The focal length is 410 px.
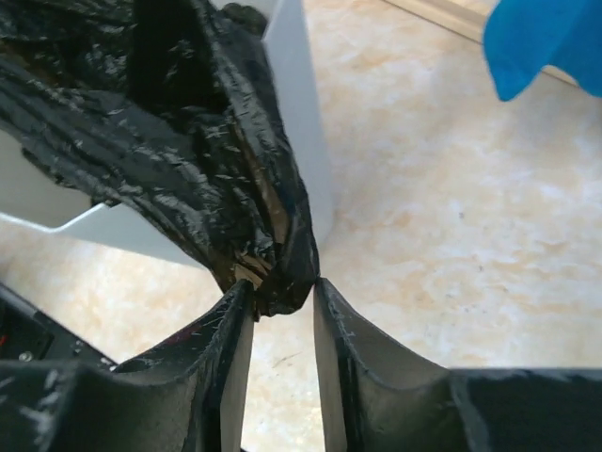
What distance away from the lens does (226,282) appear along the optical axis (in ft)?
0.47

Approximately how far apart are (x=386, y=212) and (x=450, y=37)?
226mm

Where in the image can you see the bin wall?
[293, 113]

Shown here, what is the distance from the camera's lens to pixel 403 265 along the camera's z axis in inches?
16.23

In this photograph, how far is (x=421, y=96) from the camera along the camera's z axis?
1.515 ft

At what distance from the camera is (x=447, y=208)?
41.8cm

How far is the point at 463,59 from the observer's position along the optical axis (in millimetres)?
462

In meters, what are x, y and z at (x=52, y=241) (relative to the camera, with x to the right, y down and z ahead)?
(-0.335, 0.021, 0.538)

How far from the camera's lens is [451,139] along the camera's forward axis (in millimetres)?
438

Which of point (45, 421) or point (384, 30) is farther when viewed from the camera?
point (384, 30)

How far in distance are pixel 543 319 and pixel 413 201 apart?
0.531 feet

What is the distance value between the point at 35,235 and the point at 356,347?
0.60 m

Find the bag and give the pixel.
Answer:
(177, 141)

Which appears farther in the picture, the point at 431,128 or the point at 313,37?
the point at 313,37

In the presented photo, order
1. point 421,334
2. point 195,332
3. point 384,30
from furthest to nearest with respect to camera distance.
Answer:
point 384,30 > point 421,334 > point 195,332

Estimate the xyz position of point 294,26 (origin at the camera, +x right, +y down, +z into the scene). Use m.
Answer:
(-0.003, -0.097, 0.198)

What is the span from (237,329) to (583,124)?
446 mm

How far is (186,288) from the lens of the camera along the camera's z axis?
466mm

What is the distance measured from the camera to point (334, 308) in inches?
4.30
